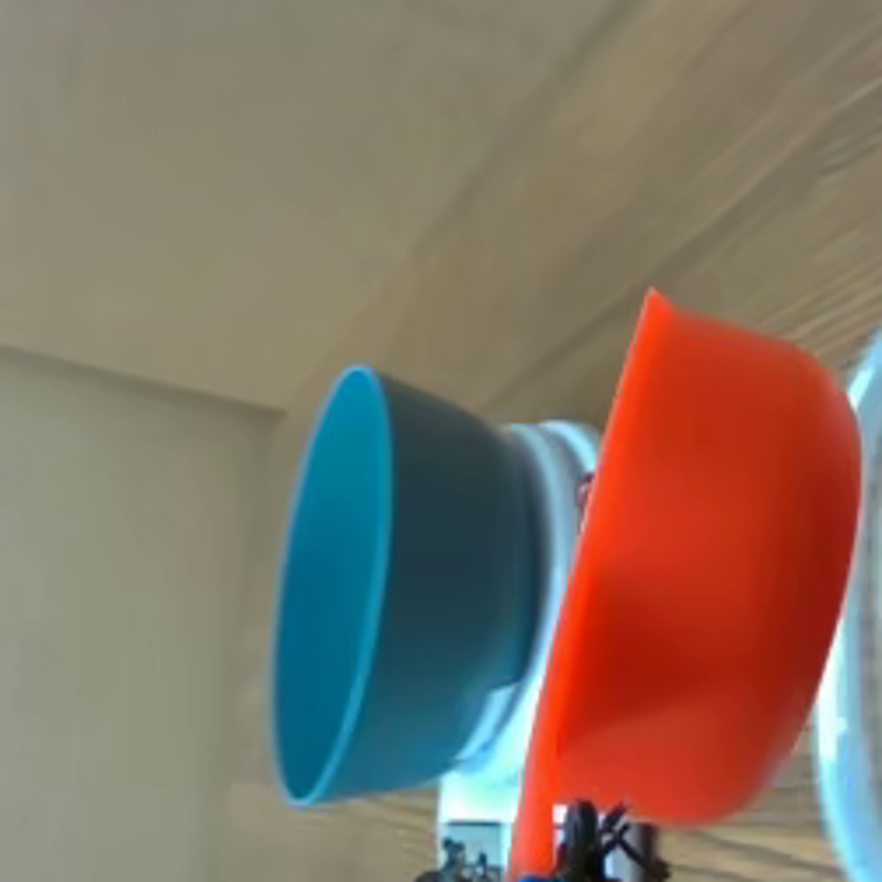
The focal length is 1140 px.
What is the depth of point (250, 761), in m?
1.035
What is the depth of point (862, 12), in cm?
35.3
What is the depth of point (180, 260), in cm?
84.1
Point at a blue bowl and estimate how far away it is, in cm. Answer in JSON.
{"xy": [407, 572], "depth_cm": 36.4}
